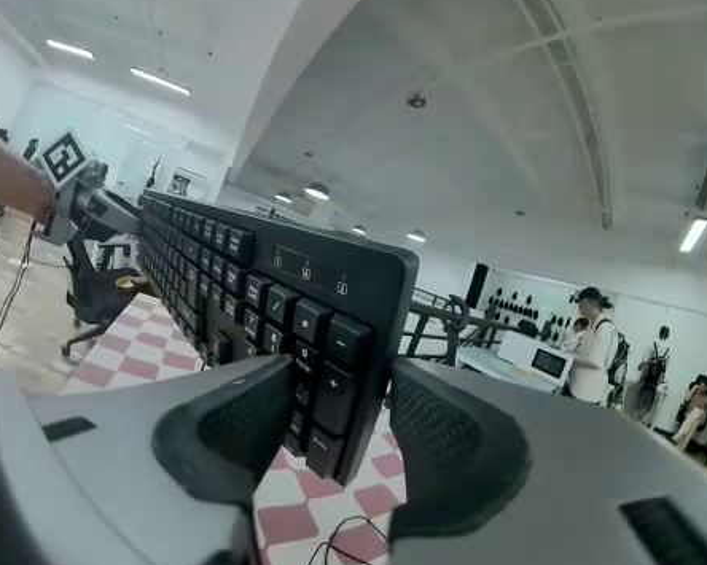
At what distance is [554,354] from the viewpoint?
1.67 m

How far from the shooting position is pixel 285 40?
91.6 cm

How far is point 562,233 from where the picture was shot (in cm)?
450.9

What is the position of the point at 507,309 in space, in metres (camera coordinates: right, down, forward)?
(4.859, 0.982, 7.067)

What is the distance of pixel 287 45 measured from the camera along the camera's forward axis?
95.5cm

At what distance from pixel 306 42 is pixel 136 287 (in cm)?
175.9

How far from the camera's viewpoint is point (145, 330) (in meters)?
0.58

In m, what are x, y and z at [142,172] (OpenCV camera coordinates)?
(-4.569, -2.197, 3.774)

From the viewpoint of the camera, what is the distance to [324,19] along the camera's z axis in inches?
29.13

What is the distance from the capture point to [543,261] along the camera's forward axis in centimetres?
495.5

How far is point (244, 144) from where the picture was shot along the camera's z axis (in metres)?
2.98

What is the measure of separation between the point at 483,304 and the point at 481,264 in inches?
53.18

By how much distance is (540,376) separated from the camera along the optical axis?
1.70 m

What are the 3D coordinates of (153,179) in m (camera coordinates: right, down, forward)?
(-4.285, -2.058, 3.886)
